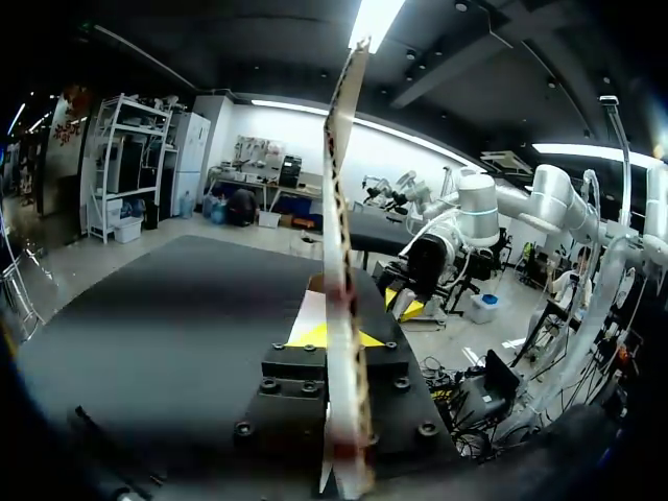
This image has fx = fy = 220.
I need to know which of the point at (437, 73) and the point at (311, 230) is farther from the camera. the point at (311, 230)
